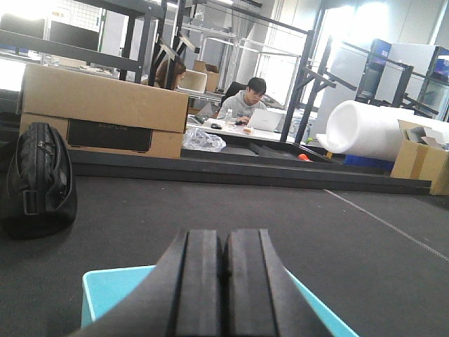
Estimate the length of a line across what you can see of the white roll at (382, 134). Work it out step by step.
Physical size ≈ 28.4 cm
Opposite edges: (379, 158), (386, 108)
Size in the image = √((386 - 379)² + (158 - 108)²) = 50 px
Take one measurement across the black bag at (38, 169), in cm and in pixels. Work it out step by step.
Physical size ≈ 23.3 cm
Opposite edges: (38, 123), (38, 236)
Size in the image = 236 - 123 = 113 px
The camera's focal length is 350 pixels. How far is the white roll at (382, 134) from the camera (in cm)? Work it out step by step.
Depth = focal length × physical size / size in the image = 350 × 28.4 / 50 = 198.8 cm
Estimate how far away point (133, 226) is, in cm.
80.9
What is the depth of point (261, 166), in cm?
128.9
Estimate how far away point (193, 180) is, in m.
1.224
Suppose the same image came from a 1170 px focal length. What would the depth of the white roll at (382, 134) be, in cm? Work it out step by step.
Depth = focal length × physical size / size in the image = 1170 × 28.4 / 50 = 664.6 cm
